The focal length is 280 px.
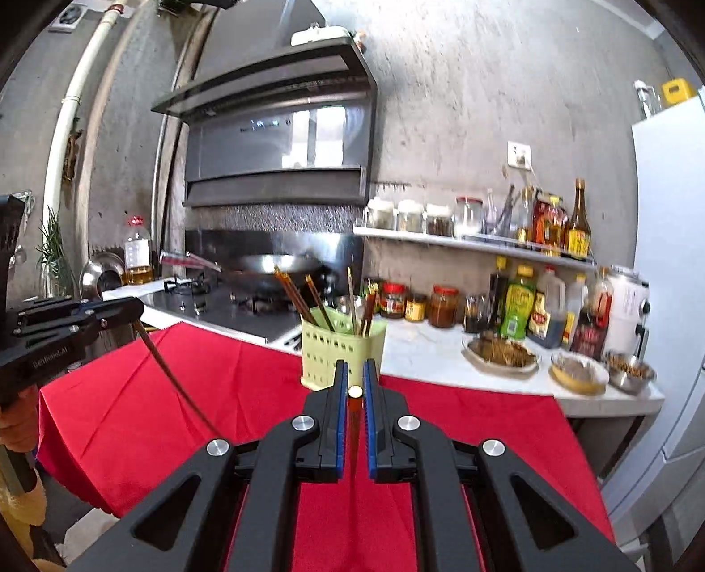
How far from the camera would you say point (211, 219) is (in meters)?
1.151

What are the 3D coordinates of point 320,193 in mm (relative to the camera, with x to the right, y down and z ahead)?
(-114, -333, 946)

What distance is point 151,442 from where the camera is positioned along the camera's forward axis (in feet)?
0.898

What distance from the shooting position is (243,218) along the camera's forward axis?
3.605ft

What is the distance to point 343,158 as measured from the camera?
0.875 metres

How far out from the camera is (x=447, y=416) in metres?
0.416

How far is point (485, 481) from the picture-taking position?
0.047 m

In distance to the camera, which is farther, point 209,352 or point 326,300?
point 326,300

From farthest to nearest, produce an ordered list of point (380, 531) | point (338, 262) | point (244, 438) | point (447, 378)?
point (338, 262) > point (447, 378) > point (244, 438) > point (380, 531)

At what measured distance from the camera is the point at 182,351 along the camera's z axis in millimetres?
548

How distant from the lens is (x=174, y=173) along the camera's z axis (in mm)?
1185

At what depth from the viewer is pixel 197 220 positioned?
118.1 centimetres

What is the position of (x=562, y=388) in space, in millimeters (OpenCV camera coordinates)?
(501, 237, 482)

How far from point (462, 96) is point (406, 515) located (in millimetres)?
1126

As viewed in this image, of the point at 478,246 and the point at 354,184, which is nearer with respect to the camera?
the point at 478,246

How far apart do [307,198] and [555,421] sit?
98.6 cm

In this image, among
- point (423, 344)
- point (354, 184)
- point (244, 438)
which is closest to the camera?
point (244, 438)

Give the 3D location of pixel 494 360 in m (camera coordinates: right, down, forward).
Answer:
(0.343, 0.176, 0.585)

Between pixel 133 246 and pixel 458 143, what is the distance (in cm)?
153.8

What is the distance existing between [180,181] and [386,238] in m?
1.125

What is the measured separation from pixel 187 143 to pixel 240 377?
3.945 feet

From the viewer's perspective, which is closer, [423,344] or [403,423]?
[403,423]

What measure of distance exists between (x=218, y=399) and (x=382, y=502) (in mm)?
321
